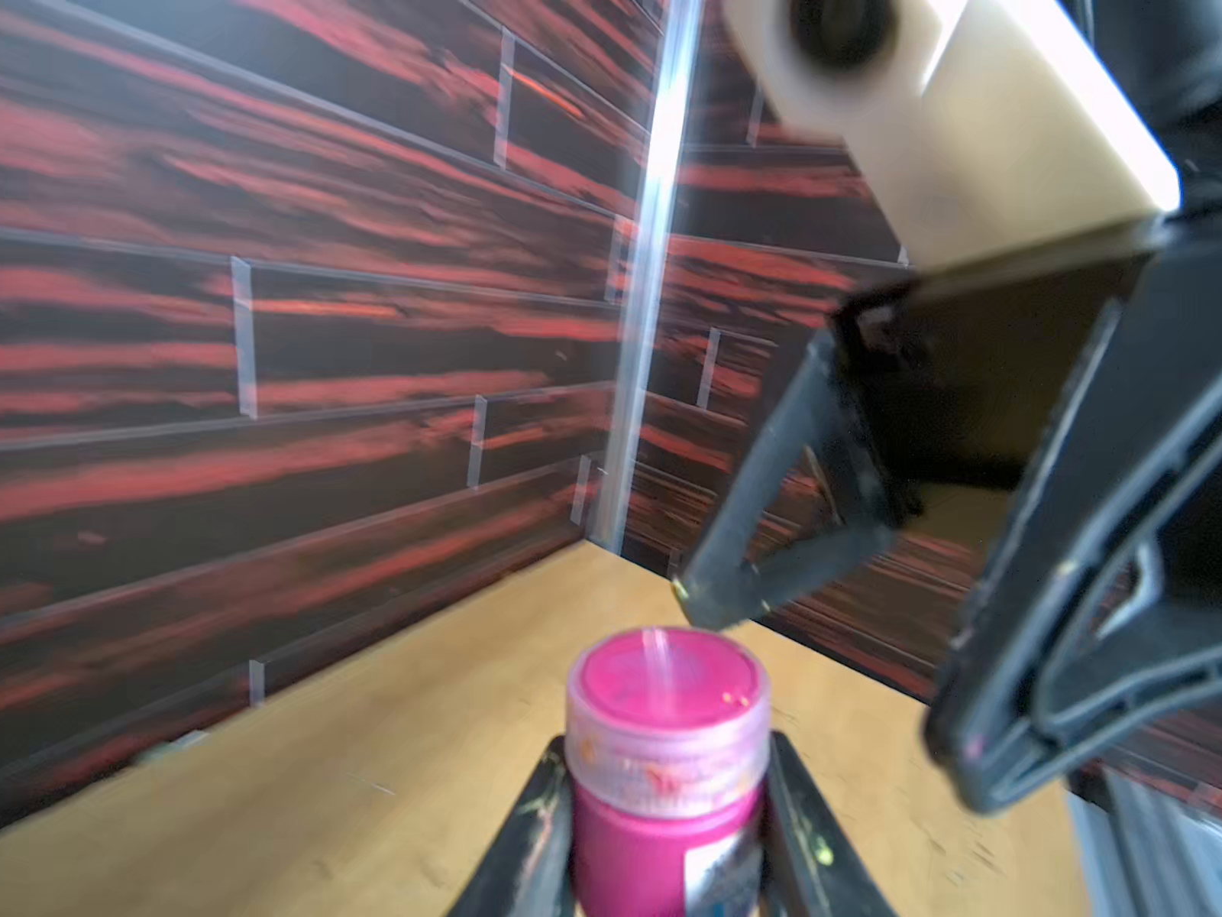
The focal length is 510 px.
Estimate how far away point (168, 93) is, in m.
0.307
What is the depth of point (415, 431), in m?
0.527
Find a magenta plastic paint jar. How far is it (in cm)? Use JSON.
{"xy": [667, 727], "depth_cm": 6.9}
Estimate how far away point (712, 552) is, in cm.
12.0
